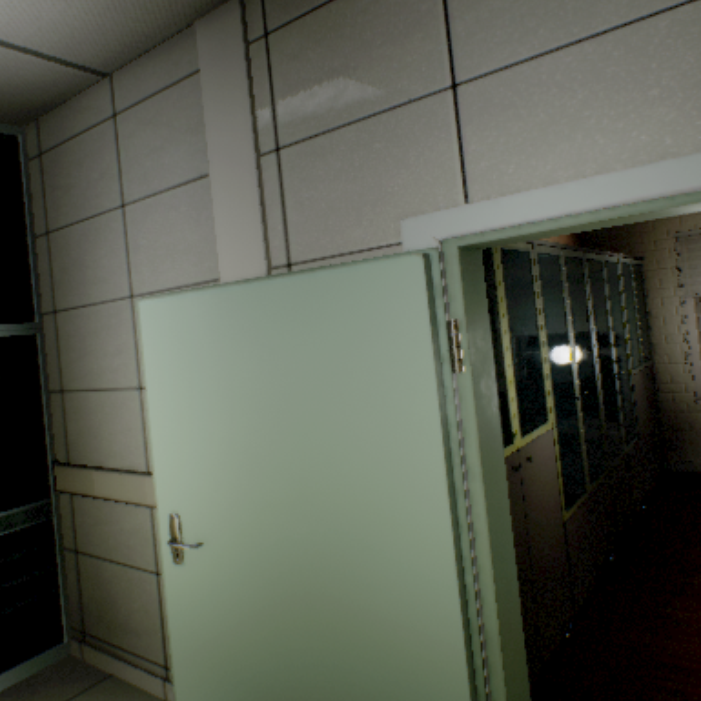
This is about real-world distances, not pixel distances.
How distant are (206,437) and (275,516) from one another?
454 mm

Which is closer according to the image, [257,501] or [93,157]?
[257,501]

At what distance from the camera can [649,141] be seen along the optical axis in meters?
1.59

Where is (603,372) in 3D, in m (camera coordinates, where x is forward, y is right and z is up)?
(4.35, 1.87, -0.15)

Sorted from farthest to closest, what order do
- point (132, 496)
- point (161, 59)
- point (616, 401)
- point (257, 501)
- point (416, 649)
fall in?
point (616, 401)
point (132, 496)
point (161, 59)
point (257, 501)
point (416, 649)

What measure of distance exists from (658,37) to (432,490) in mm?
1508

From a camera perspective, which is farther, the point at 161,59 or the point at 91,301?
the point at 91,301

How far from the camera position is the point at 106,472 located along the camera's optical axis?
327 centimetres

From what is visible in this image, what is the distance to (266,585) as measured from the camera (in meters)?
2.41

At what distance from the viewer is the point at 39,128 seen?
3.49 meters

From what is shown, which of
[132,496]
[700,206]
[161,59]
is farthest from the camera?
[132,496]

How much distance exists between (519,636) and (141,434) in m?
2.05

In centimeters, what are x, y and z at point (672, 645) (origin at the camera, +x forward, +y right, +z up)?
(317, 168, -153)

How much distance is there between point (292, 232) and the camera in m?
2.38

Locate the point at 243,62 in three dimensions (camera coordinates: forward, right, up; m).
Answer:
(2.42, -0.46, 1.24)

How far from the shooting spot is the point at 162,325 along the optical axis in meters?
2.59

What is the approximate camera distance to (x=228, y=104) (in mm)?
2491

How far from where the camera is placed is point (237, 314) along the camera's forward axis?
236 cm

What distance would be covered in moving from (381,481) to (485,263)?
1.21 meters

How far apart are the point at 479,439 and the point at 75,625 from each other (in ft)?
10.0

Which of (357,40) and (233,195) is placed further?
(233,195)

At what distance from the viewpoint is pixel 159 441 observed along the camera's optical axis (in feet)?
8.74

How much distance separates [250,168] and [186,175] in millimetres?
454
